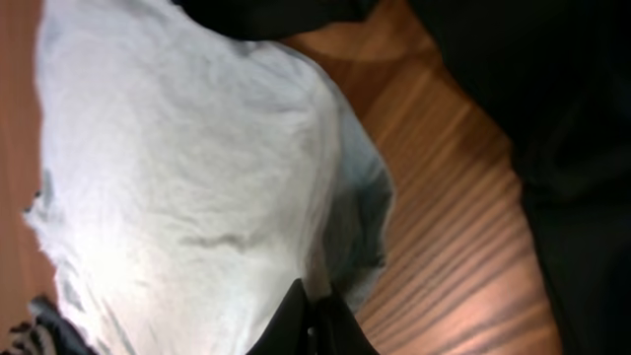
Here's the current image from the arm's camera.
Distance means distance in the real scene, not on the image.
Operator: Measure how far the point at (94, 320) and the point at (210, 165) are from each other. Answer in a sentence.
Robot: From the point at (94, 320) to the point at (210, 165) it is 49.1 centimetres.
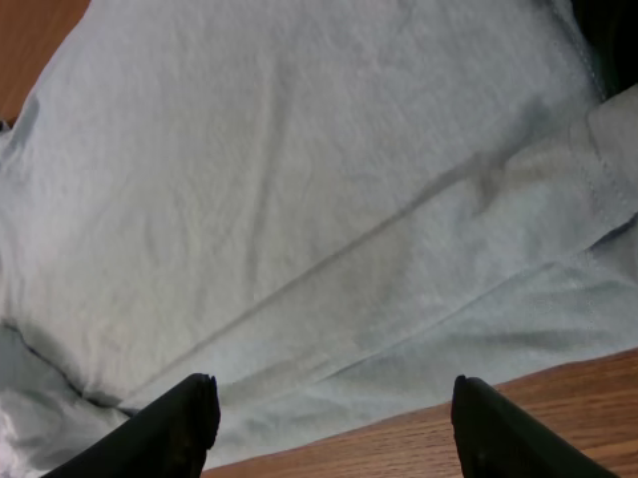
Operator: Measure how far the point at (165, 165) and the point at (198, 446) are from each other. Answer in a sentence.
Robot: From the point at (165, 165) to the point at (198, 446) it is 23.3 centimetres.
